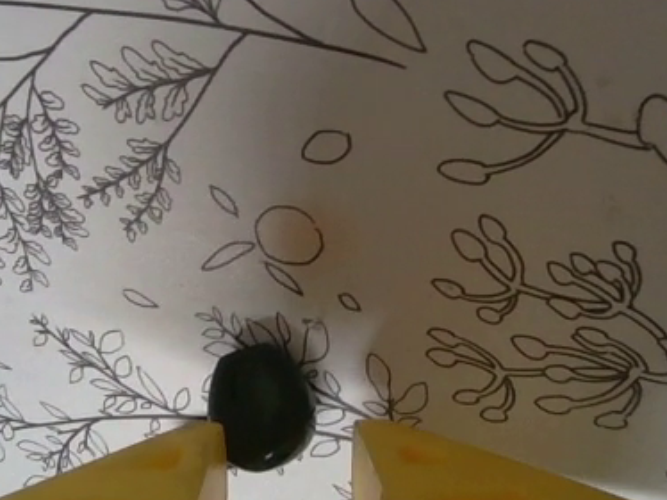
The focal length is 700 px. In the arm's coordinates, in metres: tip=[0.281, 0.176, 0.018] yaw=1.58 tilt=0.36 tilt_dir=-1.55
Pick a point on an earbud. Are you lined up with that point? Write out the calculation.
Earbud: at (263, 406)
Going straight down, the gripper lands at: (300, 431)
Offset right in the image ~ -0.005 m
Offset up in the image ~ 0.004 m
Image right, in the arm's axes = (cos(yaw), sin(yaw)) = (cos(1.58), sin(1.58)) = (-0.009, 1.000)
Image up, in the arm's axes = (-sin(yaw), cos(yaw)) = (-1.000, -0.009)
Move = offset right * image right + offset up * image up = -0.005 * (-0.009, 1.000) + 0.004 * (-1.000, -0.009) = (-0.004, -0.005) m
Target = tip + move = (0.281, 0.176) + (-0.004, -0.005) = (0.277, 0.171) m
Distance to move = sqrt((-0.004)**2 + (-0.005)**2) = 0.006 m
Lined up (within 0.02 m)? 0.006 < 0.02, so yes
